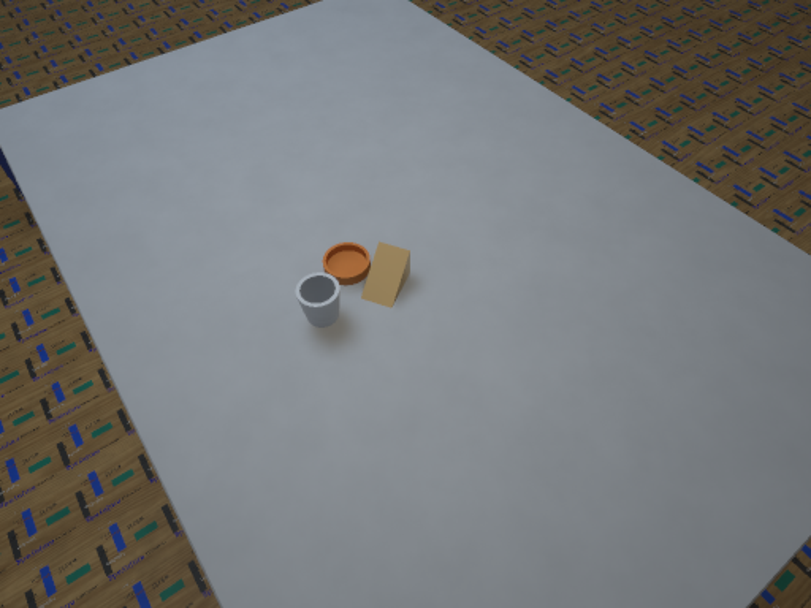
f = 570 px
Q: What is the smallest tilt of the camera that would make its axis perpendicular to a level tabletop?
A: 37°.
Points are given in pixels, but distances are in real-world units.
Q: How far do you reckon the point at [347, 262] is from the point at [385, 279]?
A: 0.066 metres.
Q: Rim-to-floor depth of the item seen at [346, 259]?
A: 0.011 metres.
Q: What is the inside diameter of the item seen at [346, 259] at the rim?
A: 0.052 metres.
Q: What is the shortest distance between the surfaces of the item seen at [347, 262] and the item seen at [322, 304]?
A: 0.027 metres.
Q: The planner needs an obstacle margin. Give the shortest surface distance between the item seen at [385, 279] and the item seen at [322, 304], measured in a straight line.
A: 0.031 metres.
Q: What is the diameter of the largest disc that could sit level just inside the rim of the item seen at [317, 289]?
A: 0.041 metres.
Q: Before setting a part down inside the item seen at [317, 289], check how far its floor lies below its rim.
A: 0.047 metres.
